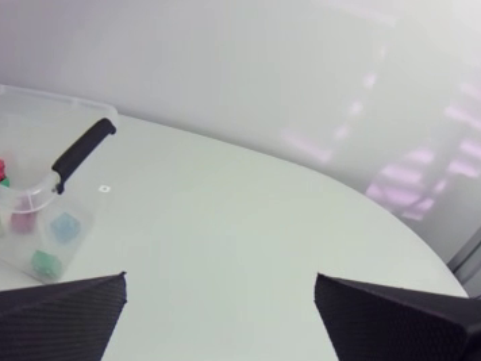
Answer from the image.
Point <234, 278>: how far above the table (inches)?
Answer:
0.0
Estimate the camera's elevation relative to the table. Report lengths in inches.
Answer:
13.7
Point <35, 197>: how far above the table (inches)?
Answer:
6.9
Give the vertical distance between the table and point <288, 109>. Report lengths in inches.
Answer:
4.6
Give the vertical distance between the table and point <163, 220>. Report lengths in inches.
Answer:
0.0
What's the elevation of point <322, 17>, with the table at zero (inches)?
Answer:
13.2
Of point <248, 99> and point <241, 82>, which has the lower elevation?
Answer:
point <248, 99>
